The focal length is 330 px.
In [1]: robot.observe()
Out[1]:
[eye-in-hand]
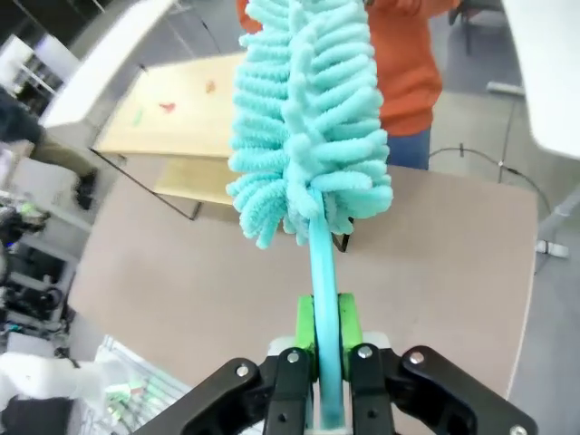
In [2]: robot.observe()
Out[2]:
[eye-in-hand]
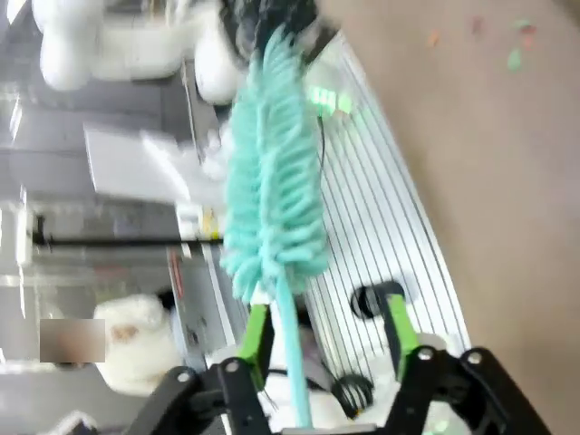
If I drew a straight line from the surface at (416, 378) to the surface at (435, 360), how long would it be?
1.1 cm.
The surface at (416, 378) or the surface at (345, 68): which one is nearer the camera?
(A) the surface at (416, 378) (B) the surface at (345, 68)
A
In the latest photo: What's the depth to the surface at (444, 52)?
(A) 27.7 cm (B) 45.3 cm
B
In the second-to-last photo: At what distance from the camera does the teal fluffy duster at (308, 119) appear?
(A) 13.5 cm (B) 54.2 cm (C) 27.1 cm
A
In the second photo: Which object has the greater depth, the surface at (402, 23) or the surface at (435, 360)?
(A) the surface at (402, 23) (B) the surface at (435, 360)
A
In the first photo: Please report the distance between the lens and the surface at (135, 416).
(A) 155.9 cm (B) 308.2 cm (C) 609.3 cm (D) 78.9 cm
D
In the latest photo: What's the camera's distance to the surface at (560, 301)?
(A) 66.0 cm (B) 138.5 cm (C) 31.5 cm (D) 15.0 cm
C
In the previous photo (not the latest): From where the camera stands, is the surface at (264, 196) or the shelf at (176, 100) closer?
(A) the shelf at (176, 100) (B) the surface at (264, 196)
B
